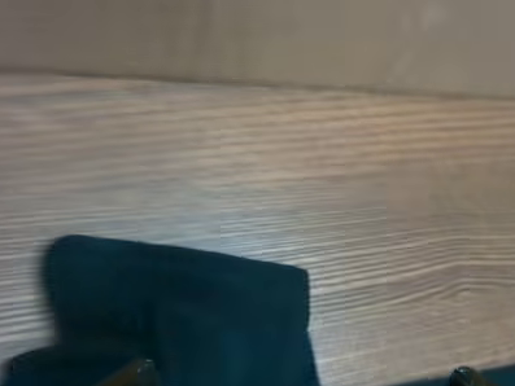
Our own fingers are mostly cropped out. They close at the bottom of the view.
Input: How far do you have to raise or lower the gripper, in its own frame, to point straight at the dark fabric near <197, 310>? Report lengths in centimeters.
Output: 6.8 centimeters down
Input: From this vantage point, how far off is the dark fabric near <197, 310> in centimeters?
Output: 23.3 centimeters
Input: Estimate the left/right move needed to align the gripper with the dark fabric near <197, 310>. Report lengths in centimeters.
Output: 5.9 centimeters left
